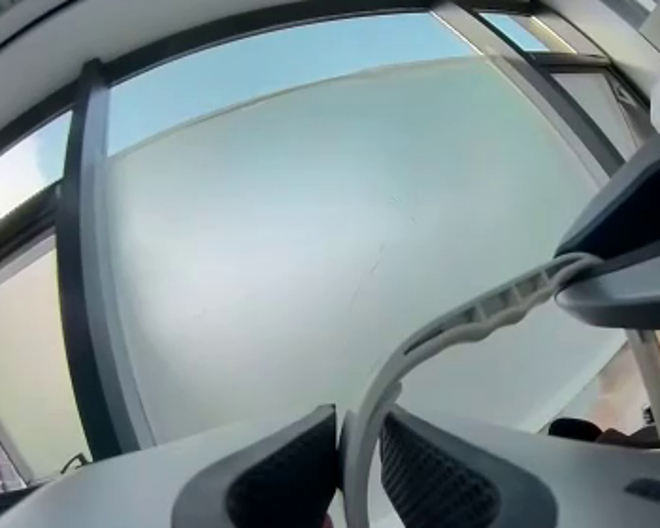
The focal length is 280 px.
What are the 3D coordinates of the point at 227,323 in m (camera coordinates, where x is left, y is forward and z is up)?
(0.238, 0.638, -0.136)

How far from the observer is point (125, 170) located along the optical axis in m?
0.80

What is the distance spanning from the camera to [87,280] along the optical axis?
0.57m

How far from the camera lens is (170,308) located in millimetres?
649

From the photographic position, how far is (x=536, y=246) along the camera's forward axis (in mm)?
708

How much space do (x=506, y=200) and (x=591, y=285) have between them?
2.617ft

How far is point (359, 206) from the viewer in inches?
29.21

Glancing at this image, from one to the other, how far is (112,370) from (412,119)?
108.3 centimetres

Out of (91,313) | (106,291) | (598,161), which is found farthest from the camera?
(598,161)

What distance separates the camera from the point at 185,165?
0.80 meters

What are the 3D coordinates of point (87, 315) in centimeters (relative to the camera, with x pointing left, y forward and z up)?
(53.5, 52.7, -11.1)

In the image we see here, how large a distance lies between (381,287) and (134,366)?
627mm

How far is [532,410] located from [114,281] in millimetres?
1118

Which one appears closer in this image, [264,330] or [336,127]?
[264,330]

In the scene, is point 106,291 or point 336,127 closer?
point 106,291

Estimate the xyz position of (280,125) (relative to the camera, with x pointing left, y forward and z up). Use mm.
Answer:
(161, 846, 435)

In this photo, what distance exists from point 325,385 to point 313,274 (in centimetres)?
25.6

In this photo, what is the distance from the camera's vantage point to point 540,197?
76.8 cm

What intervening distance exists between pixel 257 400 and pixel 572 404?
0.81 m

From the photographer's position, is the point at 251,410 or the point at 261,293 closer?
the point at 251,410

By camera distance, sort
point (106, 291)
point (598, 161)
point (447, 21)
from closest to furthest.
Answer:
point (106, 291), point (598, 161), point (447, 21)

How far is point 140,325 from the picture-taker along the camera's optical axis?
2.083 feet

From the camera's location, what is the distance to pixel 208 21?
1.02m
